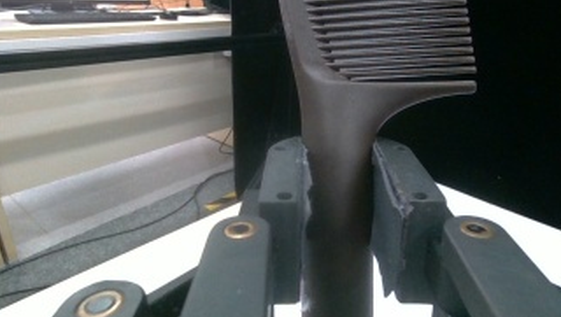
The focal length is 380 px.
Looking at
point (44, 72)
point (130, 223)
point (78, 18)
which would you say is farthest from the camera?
point (130, 223)

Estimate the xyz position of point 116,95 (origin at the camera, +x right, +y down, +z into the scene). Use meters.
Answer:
(-0.558, -0.216, 1.320)

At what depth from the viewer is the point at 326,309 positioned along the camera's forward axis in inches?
3.82

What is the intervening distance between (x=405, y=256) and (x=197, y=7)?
1894mm

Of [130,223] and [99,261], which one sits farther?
[130,223]

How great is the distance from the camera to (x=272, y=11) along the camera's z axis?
1140mm

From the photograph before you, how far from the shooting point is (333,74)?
0.294ft

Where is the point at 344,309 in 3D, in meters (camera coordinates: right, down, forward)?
(0.016, 0.038, 0.097)

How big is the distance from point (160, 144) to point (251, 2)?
2.291ft

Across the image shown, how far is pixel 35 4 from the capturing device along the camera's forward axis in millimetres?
1315

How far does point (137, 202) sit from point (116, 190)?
0.437ft

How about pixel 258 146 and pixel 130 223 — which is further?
pixel 130 223

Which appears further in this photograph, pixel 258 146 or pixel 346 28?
pixel 258 146

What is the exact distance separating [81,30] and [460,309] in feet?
4.064

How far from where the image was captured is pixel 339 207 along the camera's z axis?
9.3 cm

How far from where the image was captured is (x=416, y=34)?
91 mm

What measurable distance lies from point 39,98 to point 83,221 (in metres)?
0.511

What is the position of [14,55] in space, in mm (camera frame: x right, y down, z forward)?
(-519, -203, 762)

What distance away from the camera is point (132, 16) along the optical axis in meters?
1.355

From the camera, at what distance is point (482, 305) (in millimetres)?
54

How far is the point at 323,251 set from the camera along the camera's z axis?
95 mm

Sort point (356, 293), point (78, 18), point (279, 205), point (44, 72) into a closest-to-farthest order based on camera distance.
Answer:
point (279, 205) → point (356, 293) → point (44, 72) → point (78, 18)

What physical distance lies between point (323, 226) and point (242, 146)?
1244 millimetres
